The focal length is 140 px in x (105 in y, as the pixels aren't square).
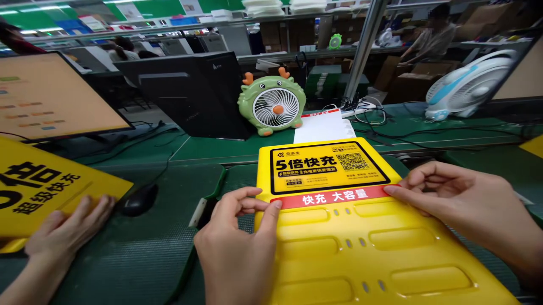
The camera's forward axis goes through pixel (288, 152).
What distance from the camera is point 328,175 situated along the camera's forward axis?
22.5cm

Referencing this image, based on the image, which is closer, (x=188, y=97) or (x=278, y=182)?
(x=278, y=182)

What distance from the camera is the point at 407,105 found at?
80.0 cm

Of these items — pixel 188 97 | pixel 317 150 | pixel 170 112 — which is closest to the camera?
pixel 317 150

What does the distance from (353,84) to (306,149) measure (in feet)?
2.054

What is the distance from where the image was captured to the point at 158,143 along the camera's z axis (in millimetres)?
594

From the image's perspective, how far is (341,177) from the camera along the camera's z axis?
22.0 centimetres

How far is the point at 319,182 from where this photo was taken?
21.5cm

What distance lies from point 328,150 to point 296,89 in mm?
376

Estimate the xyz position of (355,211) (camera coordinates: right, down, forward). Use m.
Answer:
(0.086, 0.102, 0.176)

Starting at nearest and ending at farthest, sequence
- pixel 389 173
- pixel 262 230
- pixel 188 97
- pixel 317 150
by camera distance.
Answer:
1. pixel 262 230
2. pixel 389 173
3. pixel 317 150
4. pixel 188 97

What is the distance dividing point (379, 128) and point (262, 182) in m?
0.597

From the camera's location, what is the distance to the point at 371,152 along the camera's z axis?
260mm

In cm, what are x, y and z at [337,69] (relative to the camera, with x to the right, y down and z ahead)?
(63.7, -145.0, 180.1)

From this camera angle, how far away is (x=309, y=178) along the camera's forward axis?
22.3 centimetres

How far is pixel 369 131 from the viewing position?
0.570m

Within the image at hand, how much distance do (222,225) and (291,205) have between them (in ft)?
0.297

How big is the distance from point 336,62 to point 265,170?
2591 mm

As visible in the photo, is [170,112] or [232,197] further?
[170,112]

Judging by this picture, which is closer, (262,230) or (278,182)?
(262,230)

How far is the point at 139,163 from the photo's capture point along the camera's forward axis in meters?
0.492

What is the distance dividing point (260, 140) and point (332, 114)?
1.221 ft

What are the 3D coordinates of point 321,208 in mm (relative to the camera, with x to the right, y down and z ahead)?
(44, 101, 181)
